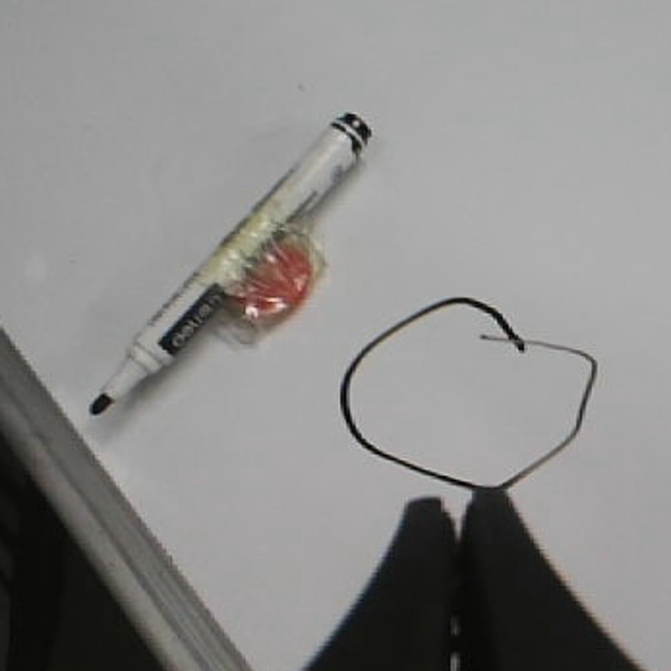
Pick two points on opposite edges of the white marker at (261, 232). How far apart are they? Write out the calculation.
Real size: about 14.2 cm
Endpoints: (92, 413), (364, 122)
Size in pixels = sqrt((364 - 92)^2 + (413 - 122)^2) = 398 px
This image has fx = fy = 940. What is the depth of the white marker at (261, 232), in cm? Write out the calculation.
Depth = focal length * real size / size in pixels = 940 * 14.2 / 398 = 33.5 cm
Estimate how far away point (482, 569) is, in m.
0.093
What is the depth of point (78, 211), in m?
0.378
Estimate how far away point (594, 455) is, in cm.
30.2
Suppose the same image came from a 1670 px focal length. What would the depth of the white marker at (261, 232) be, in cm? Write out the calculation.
Depth = focal length * real size / size in pixels = 1670 * 14.2 / 398 = 59.6 cm
